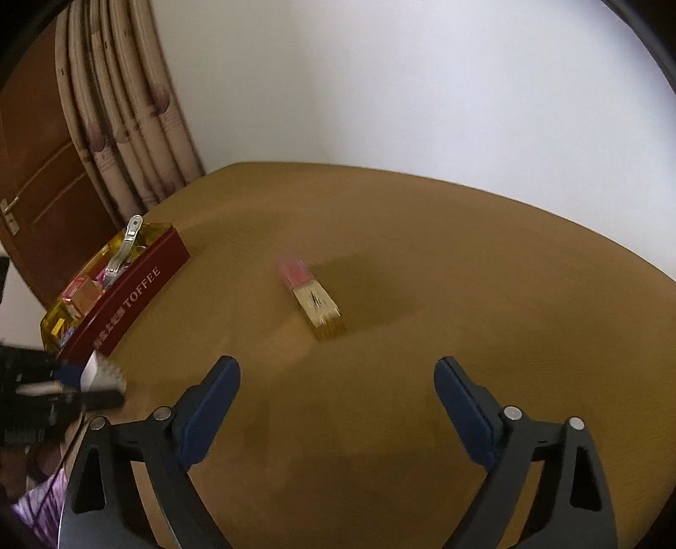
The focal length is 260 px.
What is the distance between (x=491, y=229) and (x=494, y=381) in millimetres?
171

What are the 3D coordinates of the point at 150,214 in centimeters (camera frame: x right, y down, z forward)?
(-48.6, -18.6, 53.3)

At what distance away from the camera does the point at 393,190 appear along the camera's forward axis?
33.0 centimetres

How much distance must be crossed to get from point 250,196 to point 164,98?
2.540 ft

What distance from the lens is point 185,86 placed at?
22.89 inches

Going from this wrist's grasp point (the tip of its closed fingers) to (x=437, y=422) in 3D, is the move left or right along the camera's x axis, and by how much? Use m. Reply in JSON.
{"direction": "right", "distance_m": 0.053}

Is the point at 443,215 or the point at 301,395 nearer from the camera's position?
the point at 301,395

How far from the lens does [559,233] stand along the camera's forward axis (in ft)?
0.688

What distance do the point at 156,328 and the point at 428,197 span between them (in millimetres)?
347

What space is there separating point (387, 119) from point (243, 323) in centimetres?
33.7

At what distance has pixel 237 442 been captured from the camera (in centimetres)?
12.8

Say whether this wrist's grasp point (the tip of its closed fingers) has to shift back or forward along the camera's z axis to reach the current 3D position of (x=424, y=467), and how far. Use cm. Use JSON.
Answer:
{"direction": "back", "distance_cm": 2.6}

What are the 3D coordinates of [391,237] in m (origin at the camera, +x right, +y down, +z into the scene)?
(0.053, -0.047, 0.250)

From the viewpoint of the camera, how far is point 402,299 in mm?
190

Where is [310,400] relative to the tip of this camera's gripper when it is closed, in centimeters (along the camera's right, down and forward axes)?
(-1.7, 3.2, 1.6)

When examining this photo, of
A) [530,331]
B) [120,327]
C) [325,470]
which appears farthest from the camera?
[120,327]

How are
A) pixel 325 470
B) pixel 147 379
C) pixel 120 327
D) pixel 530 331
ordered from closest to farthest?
pixel 325 470, pixel 530 331, pixel 147 379, pixel 120 327

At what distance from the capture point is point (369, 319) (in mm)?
182

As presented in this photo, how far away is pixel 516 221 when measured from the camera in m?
0.237

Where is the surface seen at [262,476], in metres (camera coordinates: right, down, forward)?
(-0.041, 0.105, 0.111)

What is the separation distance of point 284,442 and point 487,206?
1.026 feet

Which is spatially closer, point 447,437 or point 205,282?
point 447,437

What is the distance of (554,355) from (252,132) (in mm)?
701

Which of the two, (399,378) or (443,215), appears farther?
(443,215)

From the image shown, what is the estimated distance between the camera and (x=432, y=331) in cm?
16.4

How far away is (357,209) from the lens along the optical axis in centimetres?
30.6

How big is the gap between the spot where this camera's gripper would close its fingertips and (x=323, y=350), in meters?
0.042
